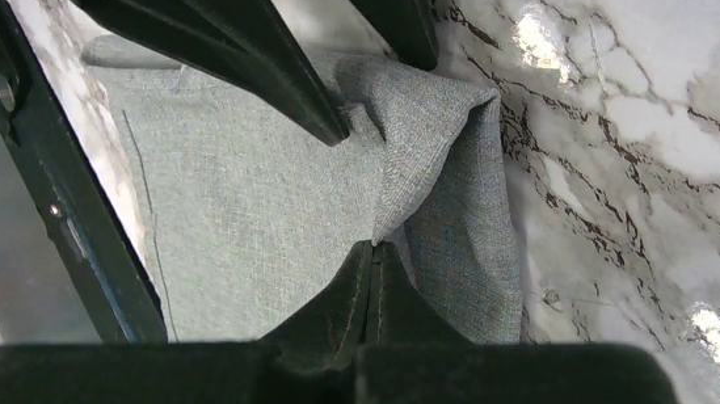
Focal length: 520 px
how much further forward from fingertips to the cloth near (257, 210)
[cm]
6.9 centimeters
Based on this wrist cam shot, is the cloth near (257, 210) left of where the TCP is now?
Yes
